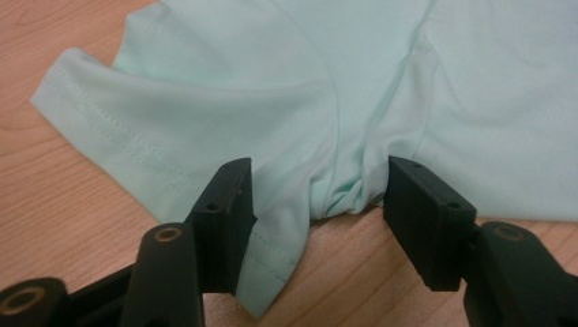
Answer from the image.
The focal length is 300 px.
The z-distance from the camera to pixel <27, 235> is eleven centimetres.
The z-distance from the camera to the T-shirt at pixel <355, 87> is eleven centimetres.
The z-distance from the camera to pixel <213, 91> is ten centimetres.
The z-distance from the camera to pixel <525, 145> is ten centimetres.
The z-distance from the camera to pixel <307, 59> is thirteen centimetres.
